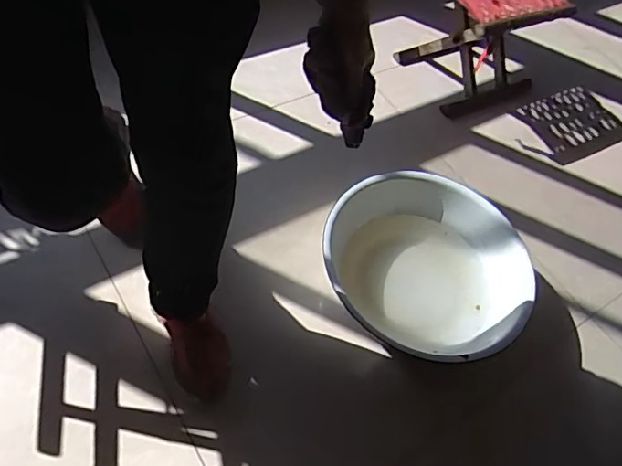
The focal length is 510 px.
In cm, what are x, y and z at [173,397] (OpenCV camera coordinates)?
(-22.3, 26.7, 83.1)

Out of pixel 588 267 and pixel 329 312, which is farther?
pixel 588 267

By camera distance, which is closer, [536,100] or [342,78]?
[342,78]

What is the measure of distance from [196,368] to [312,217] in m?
0.40

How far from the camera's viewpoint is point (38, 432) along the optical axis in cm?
78.2

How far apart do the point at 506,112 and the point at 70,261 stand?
1.16 m

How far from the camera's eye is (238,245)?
3.366 feet

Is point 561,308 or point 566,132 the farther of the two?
point 566,132

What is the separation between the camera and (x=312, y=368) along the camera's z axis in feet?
3.10

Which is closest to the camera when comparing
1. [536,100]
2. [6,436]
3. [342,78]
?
[342,78]

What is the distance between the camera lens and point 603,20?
74.42 inches

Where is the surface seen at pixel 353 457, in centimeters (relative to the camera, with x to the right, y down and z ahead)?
(7.3, 39.2, 89.4)

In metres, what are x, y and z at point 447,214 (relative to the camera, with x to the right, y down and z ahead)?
(0.293, -0.040, 1.103)

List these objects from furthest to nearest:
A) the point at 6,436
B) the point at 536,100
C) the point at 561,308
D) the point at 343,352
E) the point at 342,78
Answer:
the point at 536,100 > the point at 561,308 > the point at 343,352 > the point at 6,436 > the point at 342,78

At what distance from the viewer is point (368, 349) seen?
966 mm

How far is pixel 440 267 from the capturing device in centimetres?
108.1

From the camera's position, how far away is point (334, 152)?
1.23 meters

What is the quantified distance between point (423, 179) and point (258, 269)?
39.4 centimetres

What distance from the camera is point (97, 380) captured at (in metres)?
0.84

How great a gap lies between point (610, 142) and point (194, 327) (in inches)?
48.77

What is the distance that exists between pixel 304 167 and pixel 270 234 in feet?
0.77

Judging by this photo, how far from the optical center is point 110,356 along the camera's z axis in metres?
0.86

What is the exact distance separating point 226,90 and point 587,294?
92.6 centimetres
